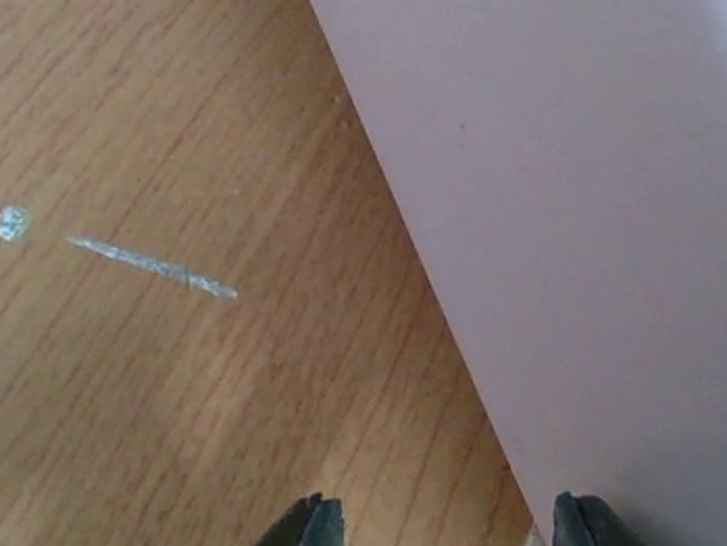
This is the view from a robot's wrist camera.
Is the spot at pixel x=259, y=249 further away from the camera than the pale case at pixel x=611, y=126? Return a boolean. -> True
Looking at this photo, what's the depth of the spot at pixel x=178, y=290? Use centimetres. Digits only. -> 12
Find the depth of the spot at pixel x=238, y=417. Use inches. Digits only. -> 5
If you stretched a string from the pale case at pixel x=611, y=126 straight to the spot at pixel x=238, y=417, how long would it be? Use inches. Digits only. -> 3
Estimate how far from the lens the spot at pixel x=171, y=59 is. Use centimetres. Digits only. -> 13
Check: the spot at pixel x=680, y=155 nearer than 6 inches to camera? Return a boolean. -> True
